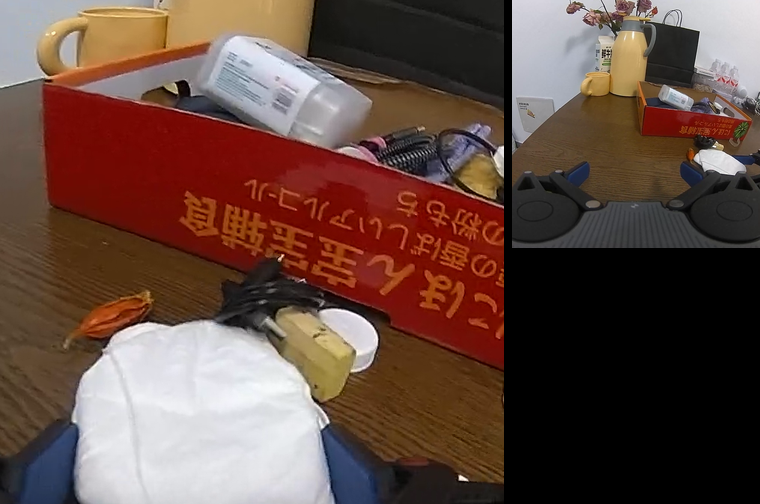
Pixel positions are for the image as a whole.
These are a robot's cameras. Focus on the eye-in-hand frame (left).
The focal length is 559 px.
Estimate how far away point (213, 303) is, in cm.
23.9
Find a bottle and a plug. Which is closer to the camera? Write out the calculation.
Bottle: at (281, 83), depth: about 27.0 cm
Plug: at (312, 347), depth: about 18.9 cm
Compare the depths: 18.9 < 27.0
Closer: plug
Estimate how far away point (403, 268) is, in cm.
21.7
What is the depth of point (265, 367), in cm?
15.1
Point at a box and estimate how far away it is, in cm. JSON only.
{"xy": [349, 241], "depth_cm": 22.3}
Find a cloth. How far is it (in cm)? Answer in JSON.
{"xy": [206, 436], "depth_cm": 13.3}
